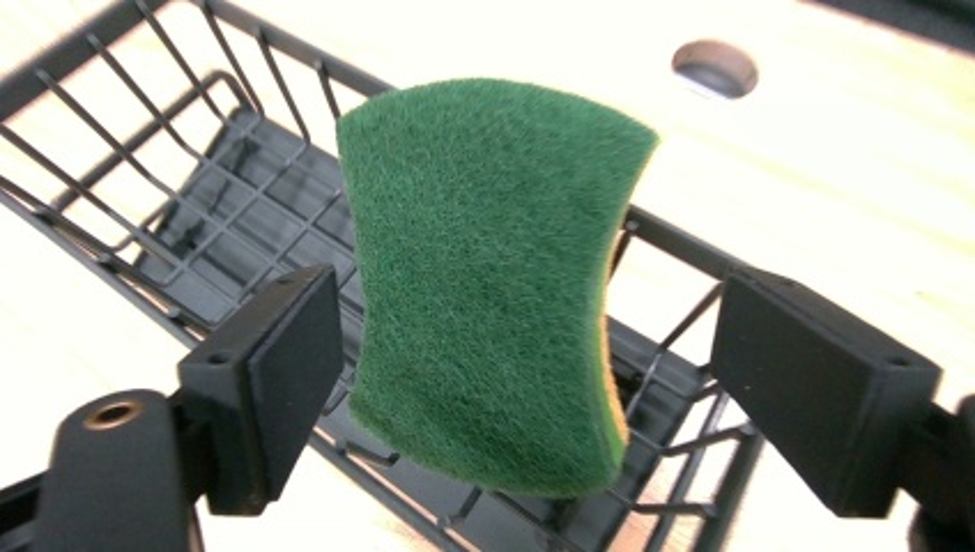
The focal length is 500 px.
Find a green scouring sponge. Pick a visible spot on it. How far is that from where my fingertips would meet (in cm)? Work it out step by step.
Where the fingertips would meet: pixel (526, 304), depth ≈ 11.2 cm
Green scouring sponge: pixel (493, 166), depth ≈ 11.1 cm
Forward = object depth − fingertip depth = 11.1 − 11.2 = -0.1 cm
Right of the fingertips ≈ -0.7 cm
Down from the fingertips ≈ -3.1 cm
Straight-line distance = √(forward² + right² + down²) = √((-0.1)² + (-0.7)² + (-3.1)²) = 3.2 cm
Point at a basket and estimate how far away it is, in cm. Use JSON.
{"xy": [185, 194], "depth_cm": 21.8}
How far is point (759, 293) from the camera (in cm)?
8.3
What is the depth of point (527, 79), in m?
0.289
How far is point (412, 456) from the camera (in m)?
0.135
